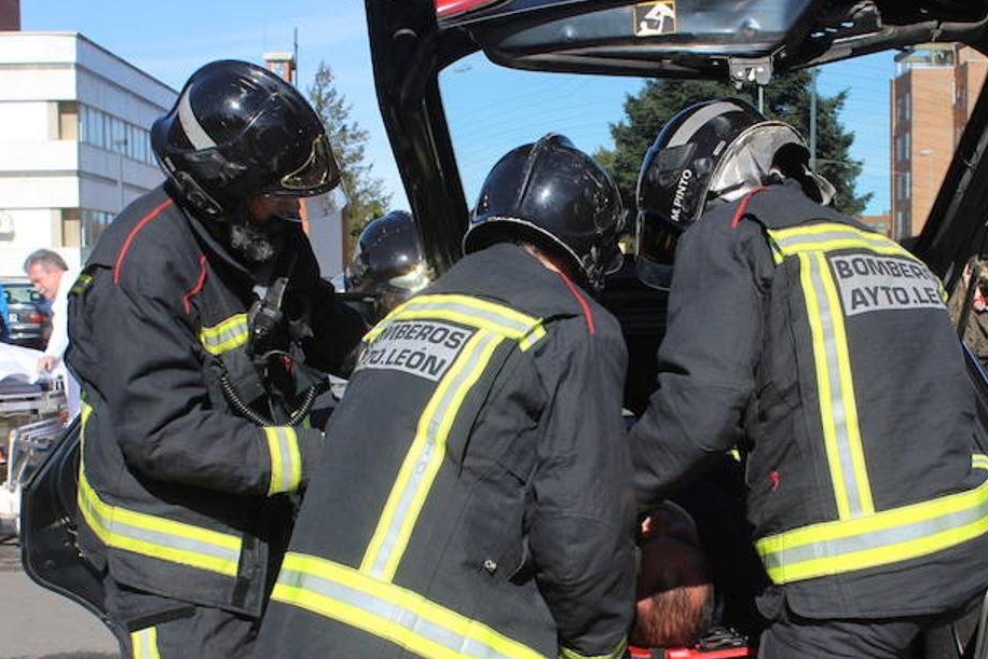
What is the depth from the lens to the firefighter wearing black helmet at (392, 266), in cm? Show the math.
Edges: (346, 290), (420, 237)
True size across the view ≈ 28.7 cm
Size in pixels = √((420 − 346)² + (290 − 237)²) = 91 px
Focal length ≈ 1510 px
Distance from the camera = focal length × true size / size in pixels = 1510 × 28.7 / 91 = 476.2 cm
